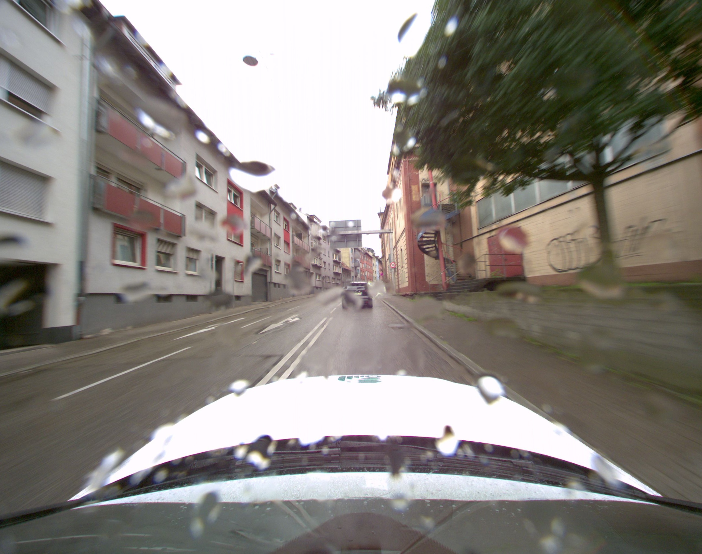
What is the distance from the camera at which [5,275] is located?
827cm

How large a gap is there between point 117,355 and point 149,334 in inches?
114

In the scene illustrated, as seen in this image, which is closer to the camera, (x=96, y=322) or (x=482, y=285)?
(x=96, y=322)

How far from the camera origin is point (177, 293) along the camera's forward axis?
12914 millimetres

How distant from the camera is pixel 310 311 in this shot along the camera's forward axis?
15.3 metres

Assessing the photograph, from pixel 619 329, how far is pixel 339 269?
5978cm

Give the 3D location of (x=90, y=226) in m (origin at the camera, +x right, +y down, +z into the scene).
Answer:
(-8.83, -1.61, 8.75)

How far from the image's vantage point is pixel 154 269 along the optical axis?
37.9 ft

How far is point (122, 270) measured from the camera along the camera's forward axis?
10.0m

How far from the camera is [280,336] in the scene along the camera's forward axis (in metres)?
7.89

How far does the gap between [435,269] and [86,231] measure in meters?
18.5

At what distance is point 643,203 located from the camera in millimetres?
8497

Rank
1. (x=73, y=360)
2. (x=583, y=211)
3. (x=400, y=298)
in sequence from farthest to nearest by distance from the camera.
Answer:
(x=400, y=298) → (x=583, y=211) → (x=73, y=360)

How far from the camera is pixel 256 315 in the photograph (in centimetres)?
1475

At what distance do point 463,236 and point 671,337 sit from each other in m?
16.2

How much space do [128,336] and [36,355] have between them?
2377 mm

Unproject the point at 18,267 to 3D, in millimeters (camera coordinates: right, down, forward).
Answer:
(-10531, -243, 8196)

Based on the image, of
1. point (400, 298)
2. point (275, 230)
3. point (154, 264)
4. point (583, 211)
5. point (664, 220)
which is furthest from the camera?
point (275, 230)

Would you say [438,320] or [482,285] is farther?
[482,285]

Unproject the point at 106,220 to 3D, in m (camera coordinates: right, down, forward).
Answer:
(-8.96, -1.93, 9.43)

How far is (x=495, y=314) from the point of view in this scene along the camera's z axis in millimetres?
7166

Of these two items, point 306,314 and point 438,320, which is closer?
point 438,320

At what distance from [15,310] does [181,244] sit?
20.4 feet
